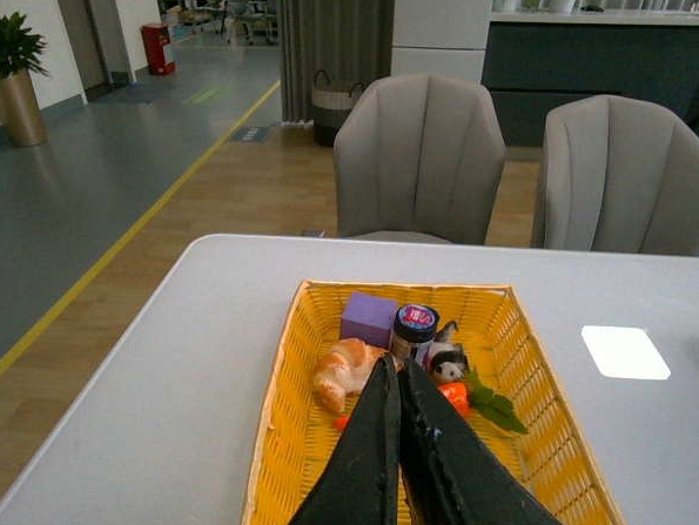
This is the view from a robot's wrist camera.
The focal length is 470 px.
[request] Estimate how far from the lens the spot at pixel x=250, y=369 is. Answer in inches.
[reply] 22.7 inches
[request] Find the distance between the spot at pixel x=141, y=490 and the camera. Answer in inches.
[reply] 17.3 inches
[request] Estimate the distance between the camera and the spot at pixel x=221, y=397. Answer in inches.
[reply] 21.1 inches
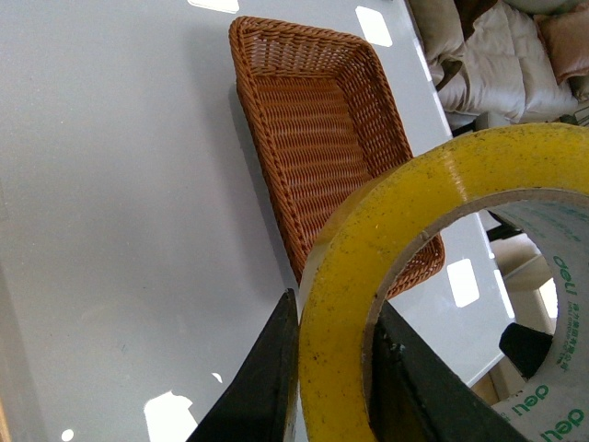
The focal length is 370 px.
[request] Estimate how far from the lens the spot at pixel x=562, y=315 is. Answer in inches.
[reply] 5.1 inches
[request] Find the distance between the spot at pixel x=259, y=246 and the camera. Answer in inches.
[reply] 16.1 inches
[request] Estimate the distance between the camera and the spot at pixel x=160, y=111. Answer in inches.
[reply] 15.4 inches
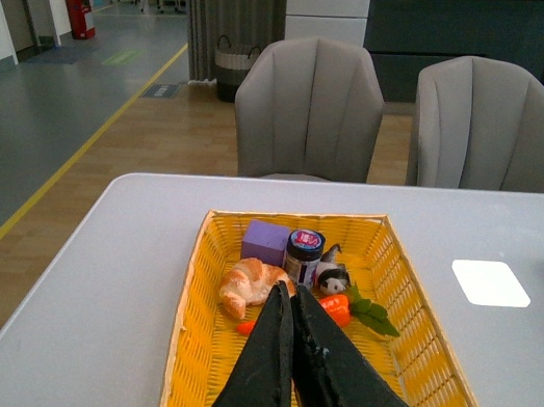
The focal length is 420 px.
[request] Estimate how far from the lens the spot at pixel x=360, y=157 is. Answer in inches.
[reply] 47.7 inches
[request] Find the distance between the spot at pixel x=430, y=72 and the camera. Answer in inches.
[reply] 43.9 inches
[request] Estimate the distance between the camera and the spot at pixel x=103, y=246. Answer in inches.
[reply] 26.3 inches
